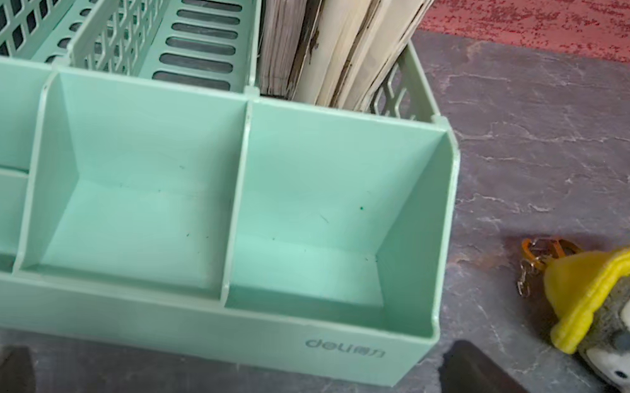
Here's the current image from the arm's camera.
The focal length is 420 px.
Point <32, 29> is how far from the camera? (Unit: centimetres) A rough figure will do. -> 26 centimetres
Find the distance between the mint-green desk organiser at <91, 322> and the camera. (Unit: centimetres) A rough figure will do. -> 17 centimetres
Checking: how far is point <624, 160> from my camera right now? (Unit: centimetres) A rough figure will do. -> 37 centimetres
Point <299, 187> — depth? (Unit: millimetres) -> 203 millimetres
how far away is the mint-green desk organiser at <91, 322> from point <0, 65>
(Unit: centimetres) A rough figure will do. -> 11 centimetres
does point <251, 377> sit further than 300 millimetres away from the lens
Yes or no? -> no
